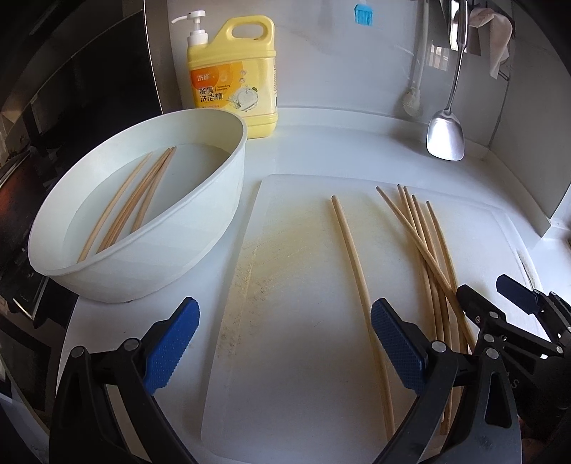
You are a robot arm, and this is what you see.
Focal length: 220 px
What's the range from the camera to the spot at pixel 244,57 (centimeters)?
22.9cm
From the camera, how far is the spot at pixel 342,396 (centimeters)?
10.5cm
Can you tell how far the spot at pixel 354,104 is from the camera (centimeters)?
35.0cm
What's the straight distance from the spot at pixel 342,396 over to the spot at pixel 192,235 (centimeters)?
14.6cm
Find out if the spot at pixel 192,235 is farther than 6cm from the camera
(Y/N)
Y
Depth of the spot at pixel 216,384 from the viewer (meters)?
0.112m
